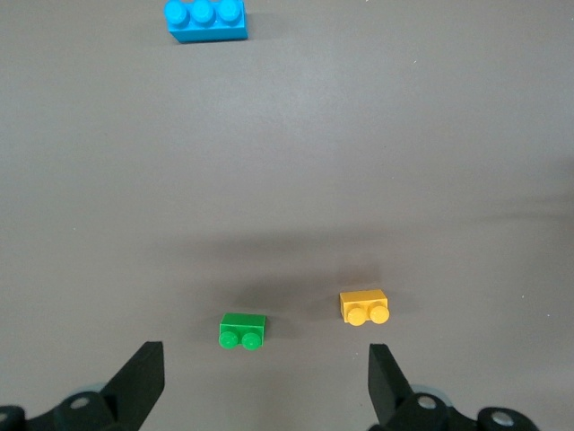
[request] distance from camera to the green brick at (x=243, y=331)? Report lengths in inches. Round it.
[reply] 19 in
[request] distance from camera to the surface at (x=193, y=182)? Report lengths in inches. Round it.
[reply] 19 in
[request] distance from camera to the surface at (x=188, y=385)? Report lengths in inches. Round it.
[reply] 22 in
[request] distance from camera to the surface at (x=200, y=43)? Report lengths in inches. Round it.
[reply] 18 in
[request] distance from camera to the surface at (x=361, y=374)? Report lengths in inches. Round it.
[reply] 22 in
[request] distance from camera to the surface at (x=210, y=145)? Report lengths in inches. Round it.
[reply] 19 in
